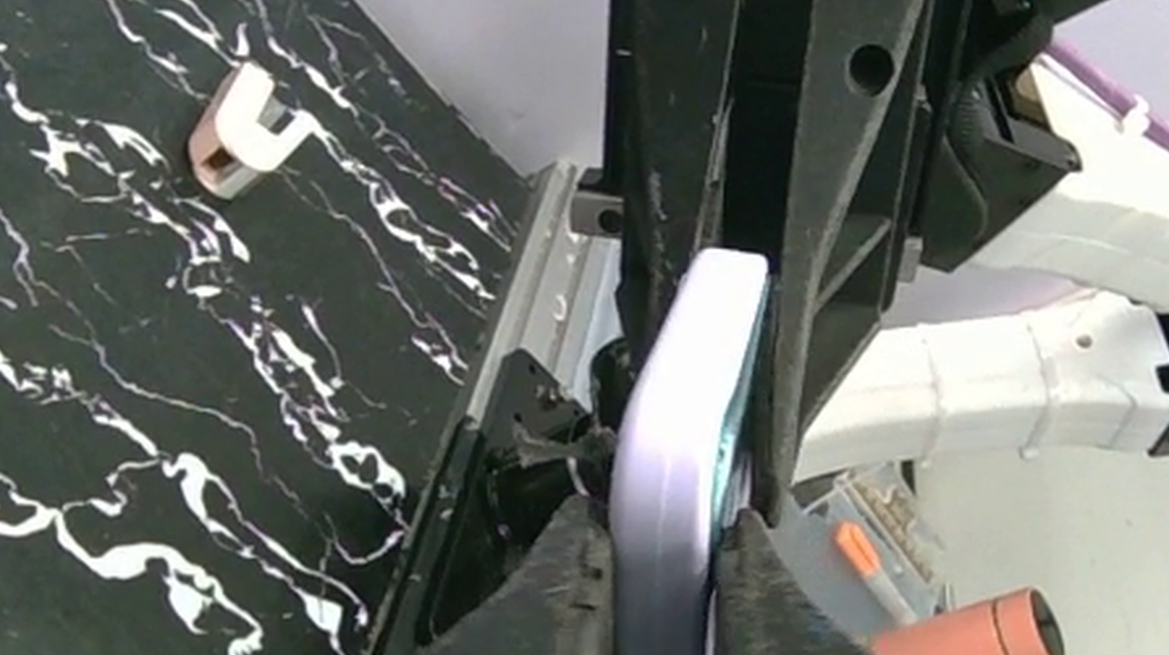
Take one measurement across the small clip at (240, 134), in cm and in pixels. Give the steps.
Actual size ≈ 4.0 cm
Edges: (208, 102), (275, 169)
Size in pixels = √((275 - 208)² + (169 - 102)²) = 95 px
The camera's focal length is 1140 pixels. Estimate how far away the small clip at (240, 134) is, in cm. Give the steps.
Depth = focal length · actual size / size in pixels = 1140 · 4.0 / 95 = 48.0 cm
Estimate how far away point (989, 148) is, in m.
0.341
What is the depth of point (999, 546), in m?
2.372
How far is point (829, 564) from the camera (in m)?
0.883
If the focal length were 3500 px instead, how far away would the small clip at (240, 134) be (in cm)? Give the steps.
Depth = focal length · actual size / size in pixels = 3500 · 4.0 / 95 = 147.4 cm
